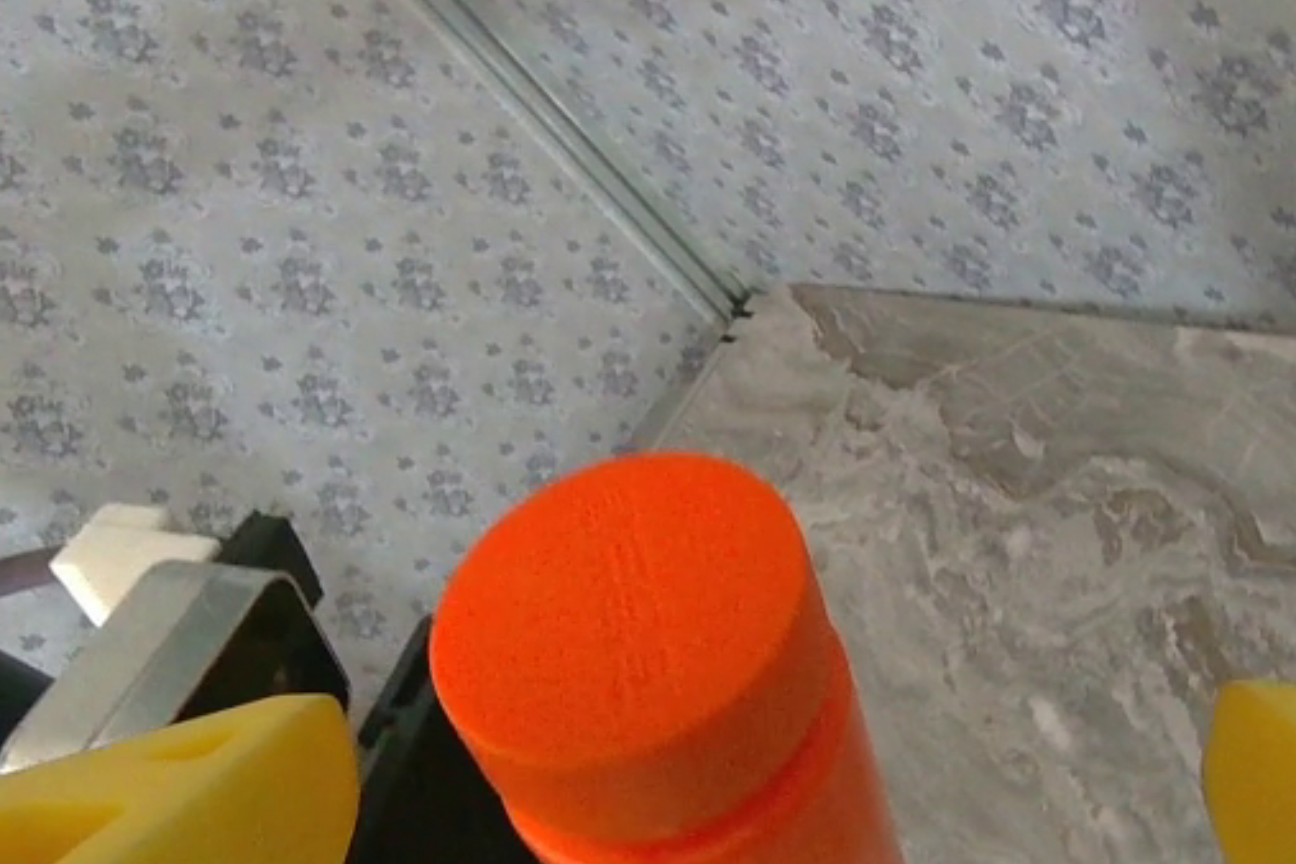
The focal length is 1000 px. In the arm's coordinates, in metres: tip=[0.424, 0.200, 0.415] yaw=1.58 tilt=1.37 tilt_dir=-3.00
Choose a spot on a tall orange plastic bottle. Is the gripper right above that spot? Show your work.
Tall orange plastic bottle: at (642, 668)
Where the gripper would land: (779, 739)
Gap right in the image ~ -0.002 m
Gap up in the image ~ -0.001 m
Image right, in the arm's axes = (cos(yaw), sin(yaw)) = (cos(1.58), sin(1.58)) = (-0.009, 1.000)
Image up, in the arm's axes = (-sin(yaw), cos(yaw)) = (-1.000, -0.009)
Move = gap right * image right + gap up * image up = -0.002 * (-0.009, 1.000) + (-0.001) * (-1.000, -0.009) = (0.001, -0.002) m
Goal = tip + move = (0.424, 0.200) + (0.001, -0.002) = (0.425, 0.198) m
Distance to move = sqrt(0.001**2 + (-0.002)**2) = 0.002 m
Lined up (within 0.02 m)? 0.002 < 0.02, so yes
